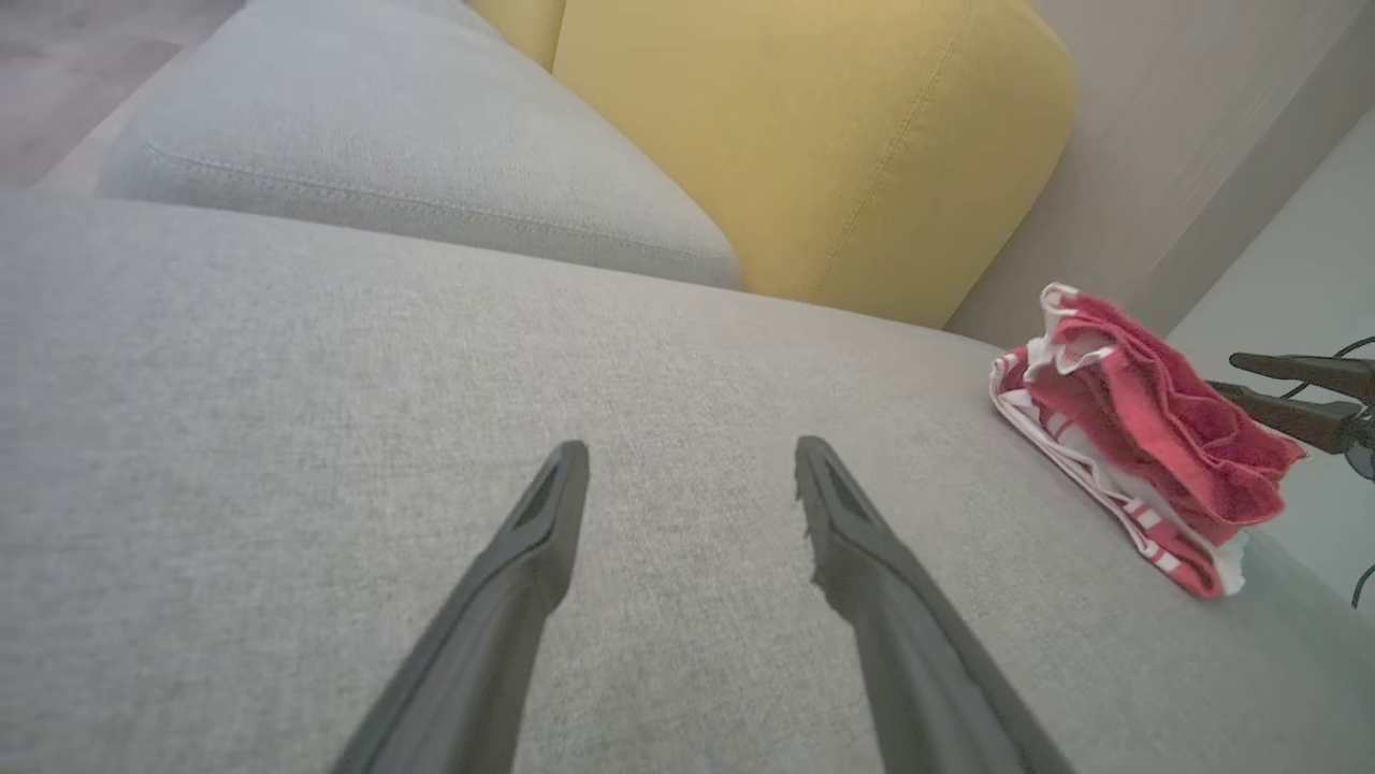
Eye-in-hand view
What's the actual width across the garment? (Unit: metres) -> 0.083
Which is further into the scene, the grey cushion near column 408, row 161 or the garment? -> grey cushion
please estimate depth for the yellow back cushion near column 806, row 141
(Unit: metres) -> 0.589
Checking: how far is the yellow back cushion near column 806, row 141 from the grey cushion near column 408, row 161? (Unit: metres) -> 0.411
